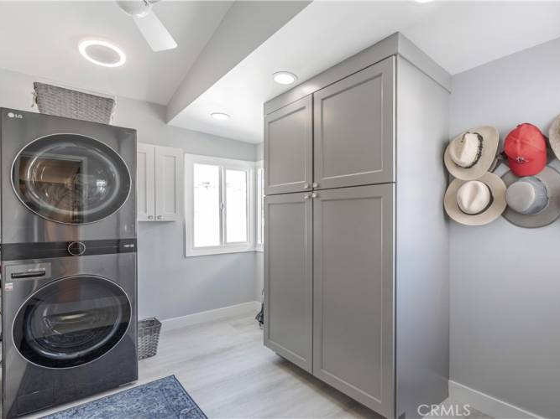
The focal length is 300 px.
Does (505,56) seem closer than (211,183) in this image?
Yes

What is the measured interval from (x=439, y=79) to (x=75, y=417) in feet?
9.97

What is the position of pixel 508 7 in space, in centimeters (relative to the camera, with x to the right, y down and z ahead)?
(107, -95, 134)

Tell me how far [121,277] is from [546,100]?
281cm

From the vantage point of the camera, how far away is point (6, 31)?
2142 millimetres

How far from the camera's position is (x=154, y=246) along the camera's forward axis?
3.14m

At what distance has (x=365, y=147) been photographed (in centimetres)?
170

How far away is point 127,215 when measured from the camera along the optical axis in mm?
2093

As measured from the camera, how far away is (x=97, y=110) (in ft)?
7.02

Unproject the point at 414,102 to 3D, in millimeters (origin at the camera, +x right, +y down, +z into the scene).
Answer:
(774, -614, 1664)

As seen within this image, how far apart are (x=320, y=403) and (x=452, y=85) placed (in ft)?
7.51

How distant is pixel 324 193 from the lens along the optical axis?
76.6 inches

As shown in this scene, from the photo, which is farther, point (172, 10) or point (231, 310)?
point (231, 310)

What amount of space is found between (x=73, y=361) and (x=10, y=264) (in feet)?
2.30

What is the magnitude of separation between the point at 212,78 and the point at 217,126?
0.99 m

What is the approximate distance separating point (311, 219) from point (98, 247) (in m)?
1.41

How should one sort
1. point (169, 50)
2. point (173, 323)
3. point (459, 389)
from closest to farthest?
point (459, 389)
point (169, 50)
point (173, 323)

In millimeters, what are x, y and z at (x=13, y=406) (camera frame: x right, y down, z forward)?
(-1519, 1128, 1775)

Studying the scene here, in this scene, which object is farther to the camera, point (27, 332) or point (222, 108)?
point (222, 108)

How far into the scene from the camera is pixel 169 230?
3223 millimetres

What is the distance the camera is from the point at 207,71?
2319mm

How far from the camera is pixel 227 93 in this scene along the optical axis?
238 centimetres

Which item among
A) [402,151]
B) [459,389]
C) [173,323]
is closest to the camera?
[402,151]
